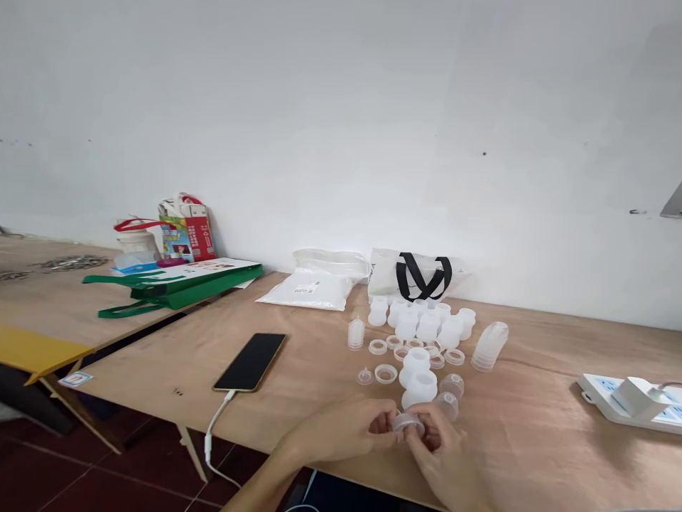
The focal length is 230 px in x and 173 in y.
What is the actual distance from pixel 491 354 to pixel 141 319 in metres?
0.871

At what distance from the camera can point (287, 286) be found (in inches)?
31.29

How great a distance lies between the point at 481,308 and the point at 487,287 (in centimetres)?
9.4

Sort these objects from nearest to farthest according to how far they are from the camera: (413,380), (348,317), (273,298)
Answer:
(413,380)
(348,317)
(273,298)

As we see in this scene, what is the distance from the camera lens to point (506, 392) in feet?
1.300

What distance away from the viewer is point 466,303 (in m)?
0.734

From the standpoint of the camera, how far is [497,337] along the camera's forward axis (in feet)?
1.361

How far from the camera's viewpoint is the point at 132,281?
0.712 meters

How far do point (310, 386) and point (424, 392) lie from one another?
213 mm

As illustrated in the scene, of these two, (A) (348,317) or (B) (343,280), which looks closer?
(A) (348,317)

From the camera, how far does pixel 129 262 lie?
36.78 inches

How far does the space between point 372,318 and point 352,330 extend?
0.109m

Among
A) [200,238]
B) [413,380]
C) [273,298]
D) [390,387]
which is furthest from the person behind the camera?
[200,238]

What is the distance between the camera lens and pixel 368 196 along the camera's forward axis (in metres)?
0.730

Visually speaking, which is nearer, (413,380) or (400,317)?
(413,380)

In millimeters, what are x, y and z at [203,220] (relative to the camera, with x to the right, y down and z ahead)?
(-520, -179, 961)

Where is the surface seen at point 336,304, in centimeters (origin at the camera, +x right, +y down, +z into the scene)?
(-0.9, 18.6, 66.5)

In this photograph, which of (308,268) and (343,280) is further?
(308,268)

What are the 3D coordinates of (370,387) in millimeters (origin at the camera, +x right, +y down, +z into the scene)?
(58, 332, 424)

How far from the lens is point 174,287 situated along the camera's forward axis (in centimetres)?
69.6

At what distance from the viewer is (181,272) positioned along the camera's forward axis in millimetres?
799

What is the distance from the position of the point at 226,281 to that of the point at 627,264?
1.244 m

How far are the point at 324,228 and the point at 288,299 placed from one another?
34.3cm
